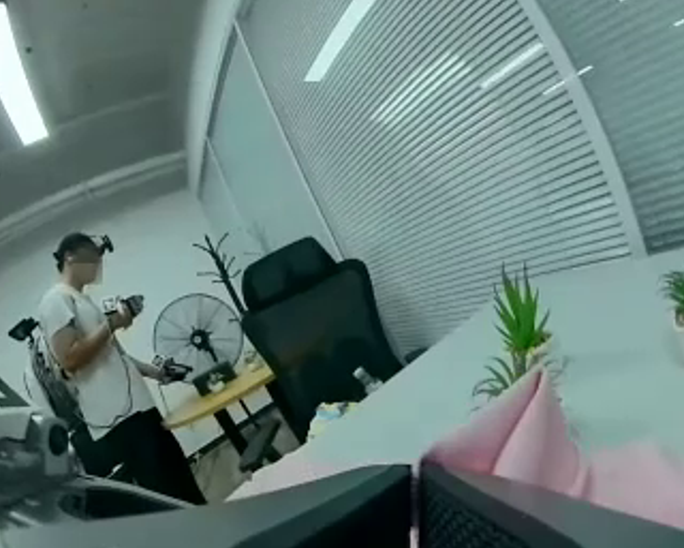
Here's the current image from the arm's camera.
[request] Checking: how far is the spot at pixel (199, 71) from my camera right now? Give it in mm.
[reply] 2085 mm.
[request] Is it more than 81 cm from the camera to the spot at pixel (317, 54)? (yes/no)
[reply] Yes.
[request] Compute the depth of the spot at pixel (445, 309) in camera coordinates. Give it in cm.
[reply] 103.0 cm.
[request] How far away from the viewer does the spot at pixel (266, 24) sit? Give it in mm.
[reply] 1299 mm.
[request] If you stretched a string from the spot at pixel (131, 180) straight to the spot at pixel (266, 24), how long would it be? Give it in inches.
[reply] 96.2 in.
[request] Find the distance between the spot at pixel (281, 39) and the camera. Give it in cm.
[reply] 124.1 cm.
